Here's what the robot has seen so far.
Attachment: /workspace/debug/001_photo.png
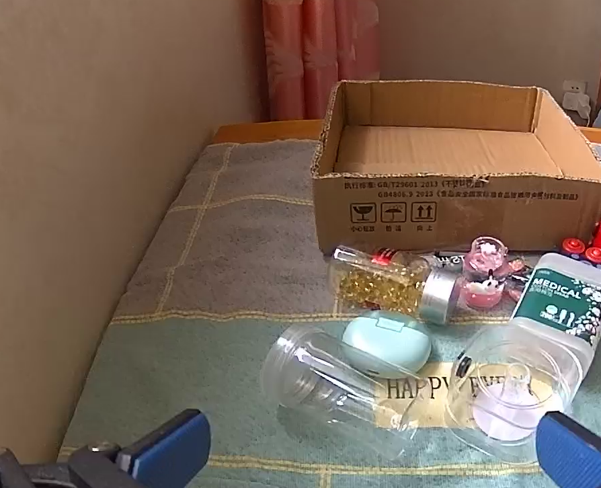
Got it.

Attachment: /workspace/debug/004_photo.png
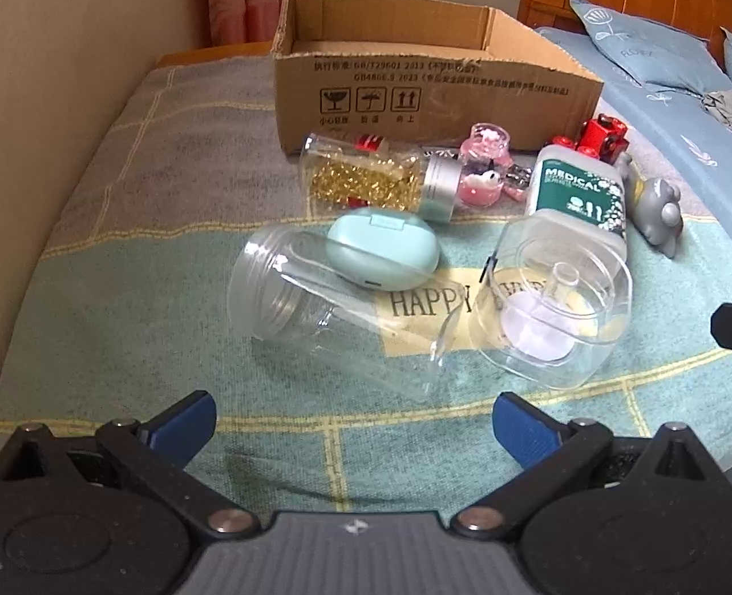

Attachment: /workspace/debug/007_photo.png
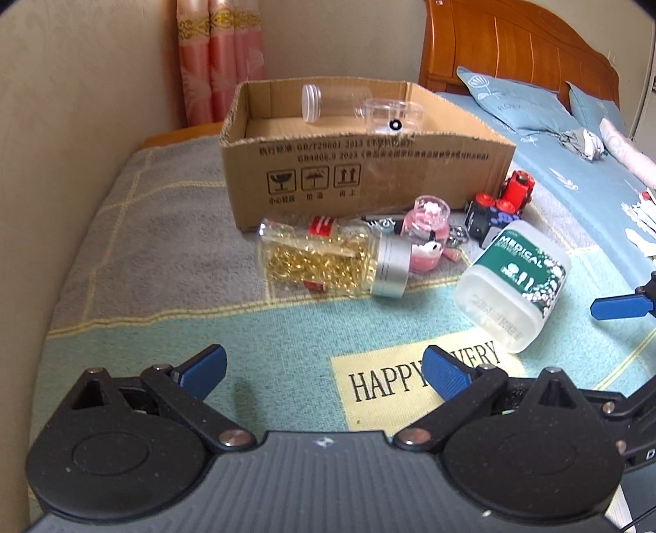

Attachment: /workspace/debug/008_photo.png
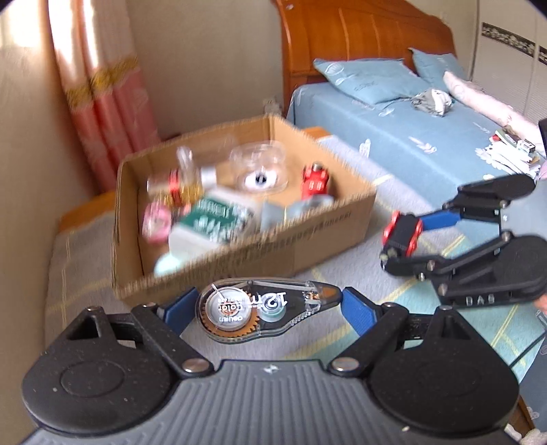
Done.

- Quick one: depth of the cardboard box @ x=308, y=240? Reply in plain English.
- I'd estimate 0.228 m.
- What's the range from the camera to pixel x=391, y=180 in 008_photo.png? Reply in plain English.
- 0.378 m or so.
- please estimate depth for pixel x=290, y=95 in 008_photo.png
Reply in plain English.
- Around 1.199 m.
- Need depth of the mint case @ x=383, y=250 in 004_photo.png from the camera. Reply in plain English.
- It's 0.212 m away.
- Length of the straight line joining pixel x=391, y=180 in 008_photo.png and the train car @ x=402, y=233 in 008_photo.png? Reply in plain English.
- 0.215 m or so.
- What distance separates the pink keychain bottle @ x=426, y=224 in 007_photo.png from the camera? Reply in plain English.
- The depth is 0.191 m.
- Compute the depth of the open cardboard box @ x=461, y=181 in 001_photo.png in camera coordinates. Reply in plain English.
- Roughly 0.371 m from the viewpoint.
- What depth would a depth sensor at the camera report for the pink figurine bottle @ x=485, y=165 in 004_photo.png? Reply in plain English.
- Looks like 0.250 m.
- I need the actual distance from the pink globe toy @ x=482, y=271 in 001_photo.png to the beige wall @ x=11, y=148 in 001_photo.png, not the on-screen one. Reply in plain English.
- 0.336 m or so.
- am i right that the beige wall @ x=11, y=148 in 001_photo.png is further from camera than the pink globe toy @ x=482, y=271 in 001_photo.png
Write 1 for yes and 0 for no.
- 0
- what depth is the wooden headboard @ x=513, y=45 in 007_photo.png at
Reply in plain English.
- Looks like 0.950 m.
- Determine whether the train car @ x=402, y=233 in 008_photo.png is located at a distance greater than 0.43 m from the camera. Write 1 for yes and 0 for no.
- 0
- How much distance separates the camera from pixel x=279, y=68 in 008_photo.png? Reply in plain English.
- It's 1.232 m away.
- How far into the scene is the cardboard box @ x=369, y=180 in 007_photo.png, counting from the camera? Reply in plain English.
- I'd say 0.224 m.
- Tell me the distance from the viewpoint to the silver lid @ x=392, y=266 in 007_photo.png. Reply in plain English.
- That's 0.170 m.
